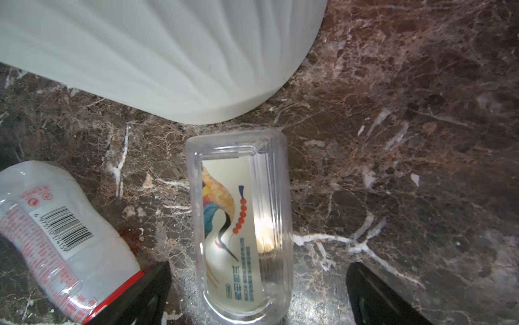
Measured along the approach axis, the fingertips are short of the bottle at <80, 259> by 30 mm.
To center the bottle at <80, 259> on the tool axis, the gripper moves 135 mm left and 32 mm down.
